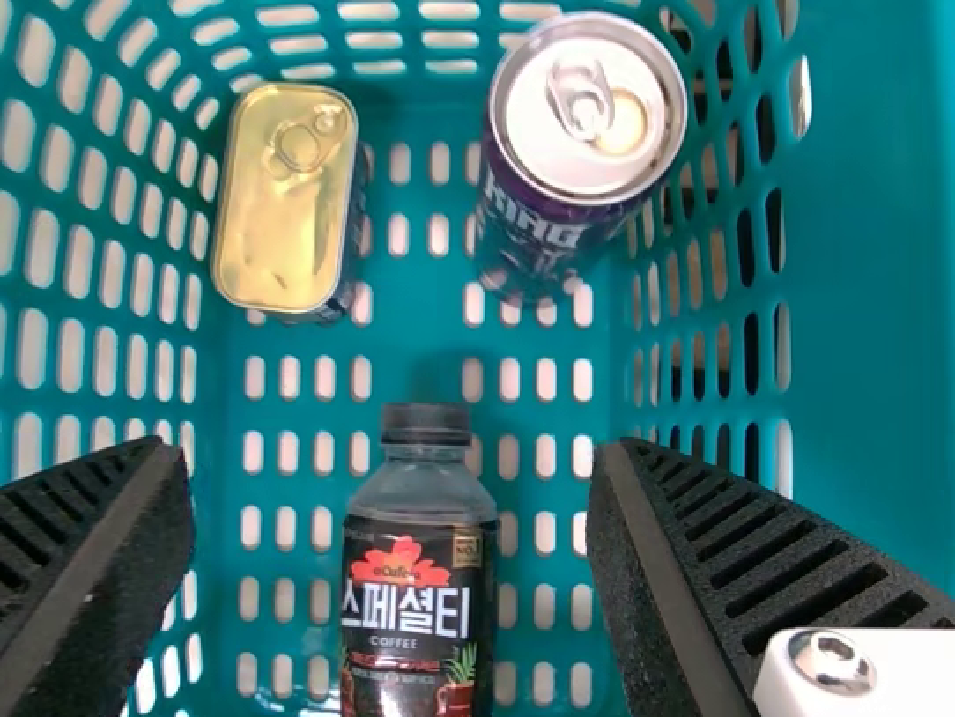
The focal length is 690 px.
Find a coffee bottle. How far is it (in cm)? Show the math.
Pixel: (416, 663)
Endpoints: (340, 607), (493, 612)
Size in pixels = sqrt((493 - 340)^2 + (612 - 607)^2) = 153 px
Real size: about 6.2 cm
Depth = focal length * real size / size in pixels = 690 * 6.2 / 153 = 28.0 cm
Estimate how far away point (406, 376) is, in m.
0.34
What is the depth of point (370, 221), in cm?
35.1
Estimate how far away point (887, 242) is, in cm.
15.0
